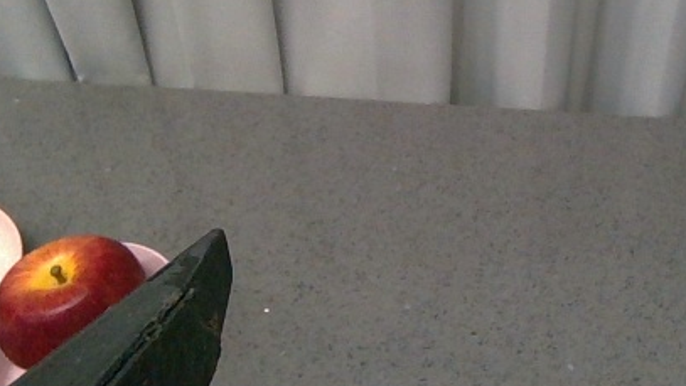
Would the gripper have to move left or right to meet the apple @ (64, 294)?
left

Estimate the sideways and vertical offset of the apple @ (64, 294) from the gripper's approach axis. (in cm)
left by 20.2 cm and down by 19.3 cm

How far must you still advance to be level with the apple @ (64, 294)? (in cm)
17.2 cm

